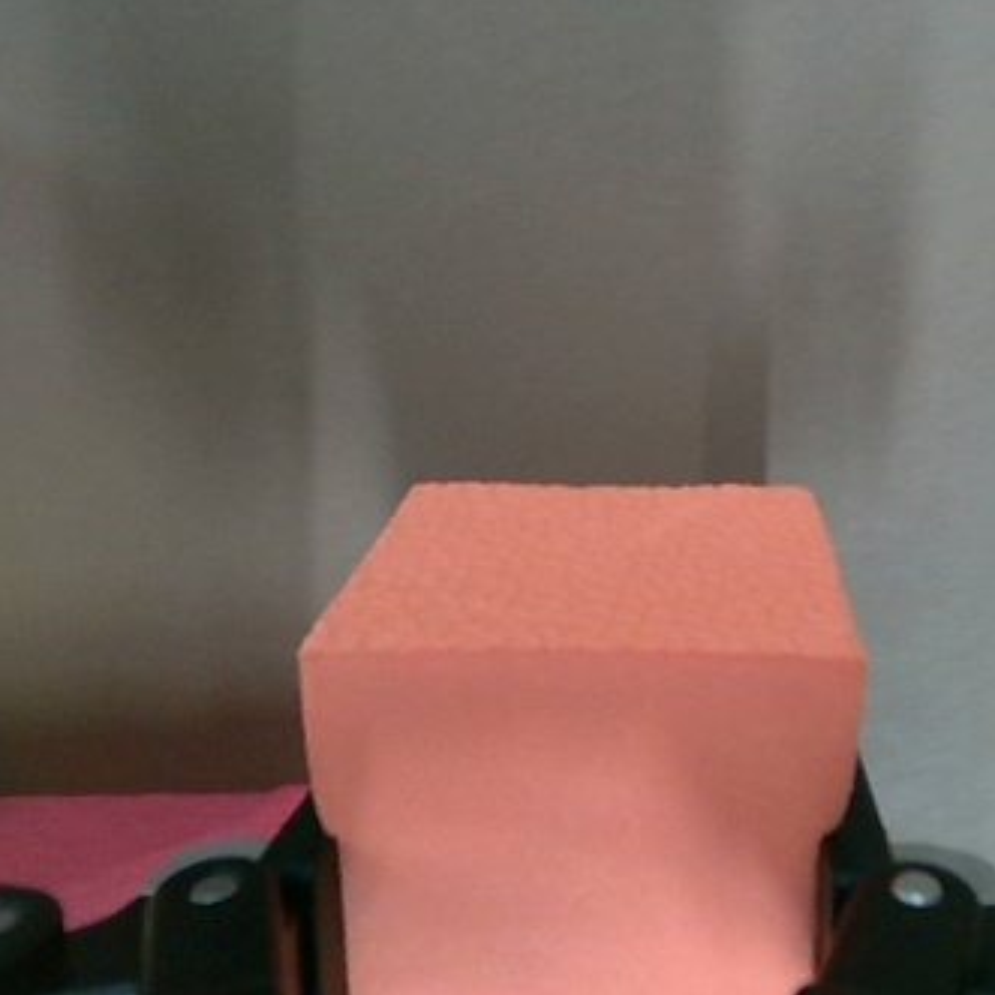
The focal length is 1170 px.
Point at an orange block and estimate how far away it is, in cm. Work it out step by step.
Pixel: (587, 695)
Edge pixels: (314, 789), (849, 789)
Span in the image = 849 − 314 = 535 px
Actual span ≈ 5.7 cm
Depth = focal length × actual span / span in the image = 1170 × 5.7 / 535 = 12.5 cm
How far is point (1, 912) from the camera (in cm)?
10.7
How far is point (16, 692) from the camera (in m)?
0.222
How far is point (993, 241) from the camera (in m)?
0.200
